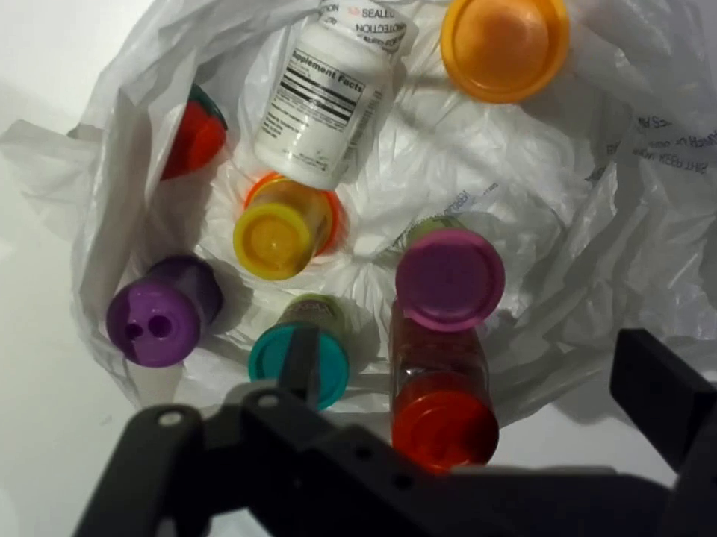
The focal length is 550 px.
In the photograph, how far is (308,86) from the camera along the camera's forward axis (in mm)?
237

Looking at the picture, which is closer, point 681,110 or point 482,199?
point 681,110

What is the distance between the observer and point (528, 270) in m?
0.300

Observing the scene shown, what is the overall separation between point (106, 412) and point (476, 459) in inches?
9.81

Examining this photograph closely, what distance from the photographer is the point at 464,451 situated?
8.71 inches

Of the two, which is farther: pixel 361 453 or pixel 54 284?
pixel 54 284

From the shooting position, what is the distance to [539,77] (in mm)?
223

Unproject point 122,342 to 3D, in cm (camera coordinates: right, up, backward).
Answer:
(-11.3, -3.6, -26.4)

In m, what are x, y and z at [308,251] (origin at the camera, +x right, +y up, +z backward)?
(-0.023, 0.008, -0.253)

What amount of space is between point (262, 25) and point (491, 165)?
0.431 feet

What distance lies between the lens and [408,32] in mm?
260

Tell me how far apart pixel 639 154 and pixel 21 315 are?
354 mm

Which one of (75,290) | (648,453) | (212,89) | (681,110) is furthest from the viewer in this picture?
(648,453)

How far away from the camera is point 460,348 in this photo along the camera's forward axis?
250 millimetres

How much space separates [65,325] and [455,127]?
25.8 cm

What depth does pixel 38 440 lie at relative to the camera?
1.200 feet

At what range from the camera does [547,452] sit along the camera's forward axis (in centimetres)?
35.6

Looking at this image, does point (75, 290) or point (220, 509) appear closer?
point (220, 509)

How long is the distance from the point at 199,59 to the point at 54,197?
104mm

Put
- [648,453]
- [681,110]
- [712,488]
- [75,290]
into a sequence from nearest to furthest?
[712,488] < [681,110] < [75,290] < [648,453]

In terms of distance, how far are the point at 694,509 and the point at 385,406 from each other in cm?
23.6

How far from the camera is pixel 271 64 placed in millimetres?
266

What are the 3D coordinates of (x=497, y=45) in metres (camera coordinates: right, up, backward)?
(0.056, 0.091, -0.222)
